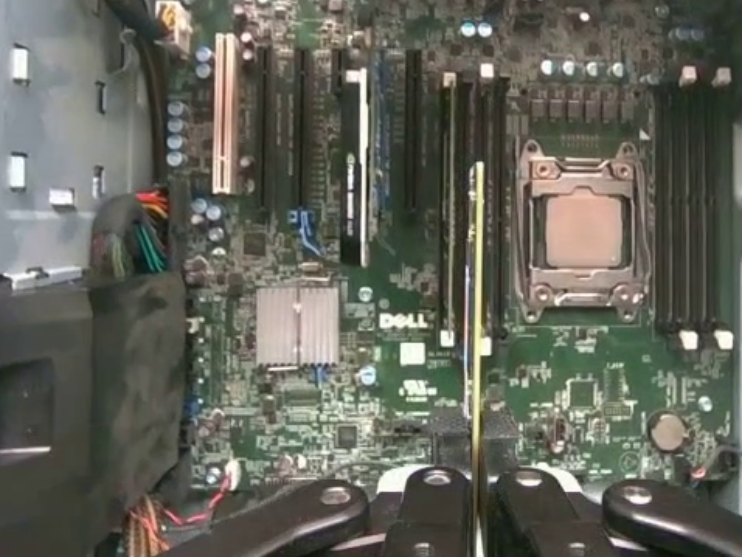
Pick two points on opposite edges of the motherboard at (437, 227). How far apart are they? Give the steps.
True span ≈ 31.0 cm
Edge pixels: (177, 239), (726, 215)
Apparent span = √((726 − 177)² + (239 − 215)²) = 550 px
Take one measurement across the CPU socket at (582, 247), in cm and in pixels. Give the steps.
True span ≈ 8.3 cm
Edge pixels: (582, 159), (582, 306)
Apparent span = 306 − 159 = 147 px
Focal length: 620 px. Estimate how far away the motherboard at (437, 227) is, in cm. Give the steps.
Distance from the camera = focal length × true span / apparent span = 620 × 31.0 / 550 = 34.9 cm
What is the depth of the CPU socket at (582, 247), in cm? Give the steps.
Distance from the camera = focal length × true span / apparent span = 620 × 8.3 / 147 = 35.0 cm
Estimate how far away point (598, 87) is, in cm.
35.5
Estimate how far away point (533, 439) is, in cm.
34.8
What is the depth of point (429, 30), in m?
0.350
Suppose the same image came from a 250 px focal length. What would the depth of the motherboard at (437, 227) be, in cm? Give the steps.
Distance from the camera = focal length × true span / apparent span = 250 × 31.0 / 550 = 14.1 cm
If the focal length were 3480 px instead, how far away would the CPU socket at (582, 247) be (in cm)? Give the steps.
Distance from the camera = focal length × true span / apparent span = 3480 × 8.3 / 147 = 196.5 cm
